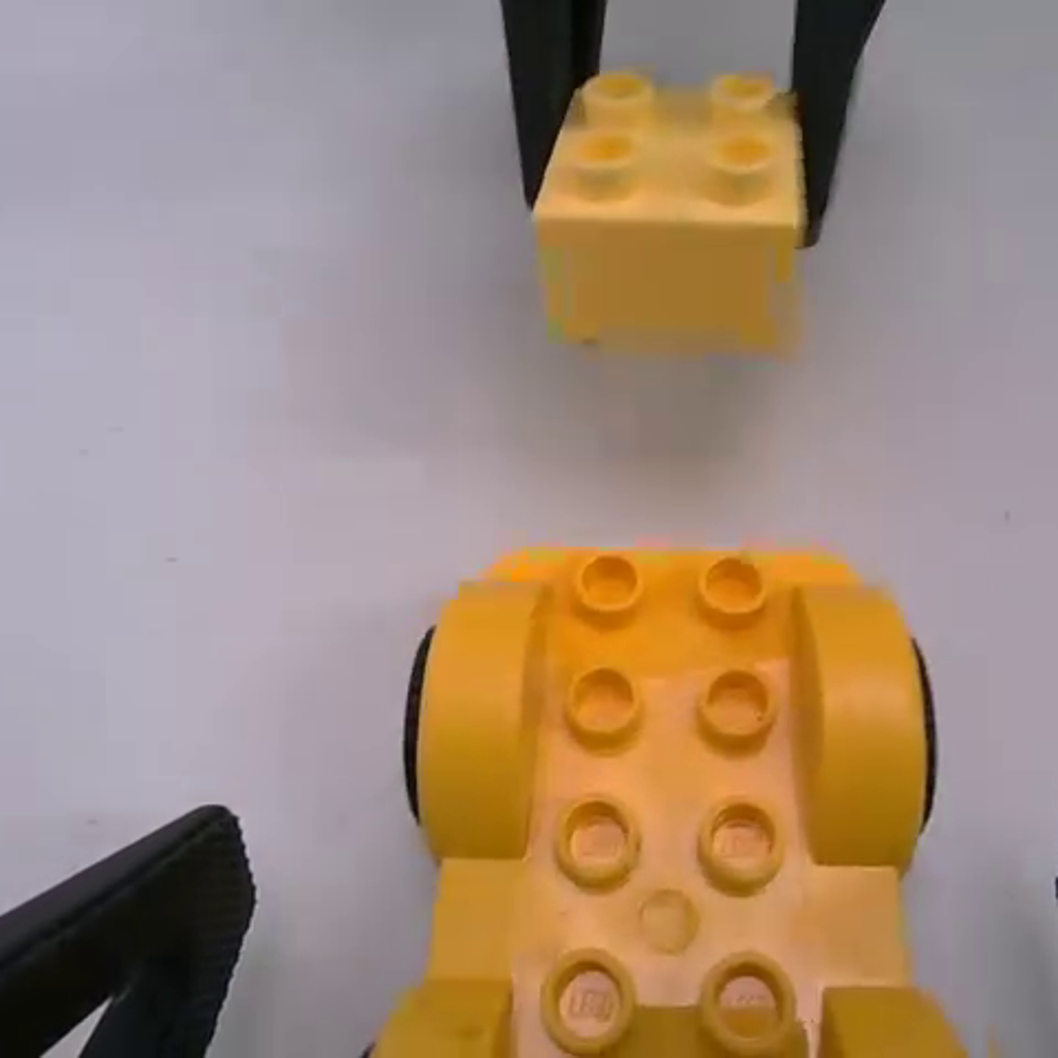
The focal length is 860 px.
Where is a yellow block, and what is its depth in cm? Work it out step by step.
Location: (666, 219)
Edges: (536, 206), (803, 215)
Size in the image = √((803 − 536)² + (215 − 206)²) = 267 px
Actual size ≈ 3.1 cm
Distance from the camera = focal length × actual size ÷ size in the image = 860 × 3.1 ÷ 267 = 10.0 cm
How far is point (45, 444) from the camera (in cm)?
15.5
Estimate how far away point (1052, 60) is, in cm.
23.0
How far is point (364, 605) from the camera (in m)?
0.137
